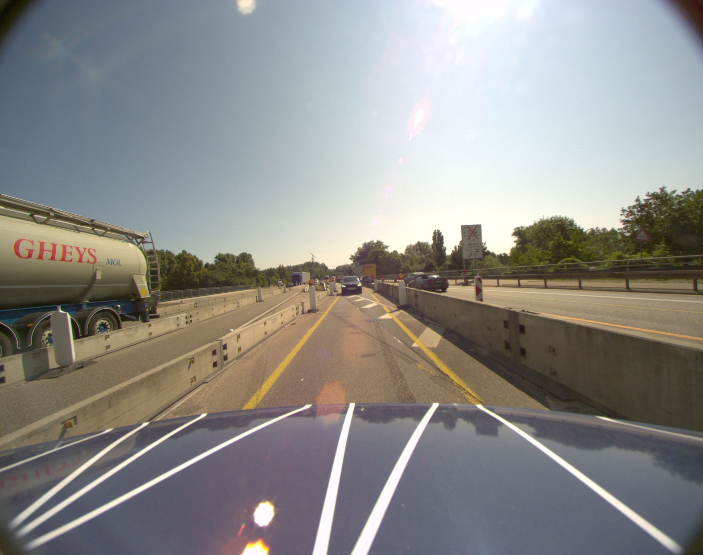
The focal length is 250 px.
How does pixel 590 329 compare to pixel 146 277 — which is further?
pixel 146 277

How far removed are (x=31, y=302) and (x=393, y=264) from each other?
67413 mm

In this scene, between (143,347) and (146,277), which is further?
(146,277)

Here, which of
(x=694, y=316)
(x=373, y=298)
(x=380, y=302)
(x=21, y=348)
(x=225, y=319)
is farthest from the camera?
(x=373, y=298)

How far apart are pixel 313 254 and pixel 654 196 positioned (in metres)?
40.7

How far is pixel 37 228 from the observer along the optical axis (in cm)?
607

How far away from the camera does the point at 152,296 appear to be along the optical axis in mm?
9725

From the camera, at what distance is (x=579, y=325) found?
6657mm

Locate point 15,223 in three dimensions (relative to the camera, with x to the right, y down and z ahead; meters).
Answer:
(-7.77, -1.32, 5.68)

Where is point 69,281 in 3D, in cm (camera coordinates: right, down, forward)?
(-741, 2, 645)

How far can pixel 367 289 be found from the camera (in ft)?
102

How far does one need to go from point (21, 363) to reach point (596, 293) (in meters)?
19.8

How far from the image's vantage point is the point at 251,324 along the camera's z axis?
32.1ft

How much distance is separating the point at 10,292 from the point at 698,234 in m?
29.8

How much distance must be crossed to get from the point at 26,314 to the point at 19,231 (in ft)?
7.10

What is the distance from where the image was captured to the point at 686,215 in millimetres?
16562

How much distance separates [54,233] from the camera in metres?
6.38

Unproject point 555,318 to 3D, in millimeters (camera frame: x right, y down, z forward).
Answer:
(6280, 1199, 7674)

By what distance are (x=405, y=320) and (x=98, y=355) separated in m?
8.65

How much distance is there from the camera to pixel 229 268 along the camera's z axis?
73496mm

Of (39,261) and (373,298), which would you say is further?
(373,298)

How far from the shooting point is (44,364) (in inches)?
189

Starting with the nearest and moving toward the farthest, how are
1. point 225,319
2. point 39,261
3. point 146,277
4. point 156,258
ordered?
point 39,261 < point 146,277 < point 156,258 < point 225,319
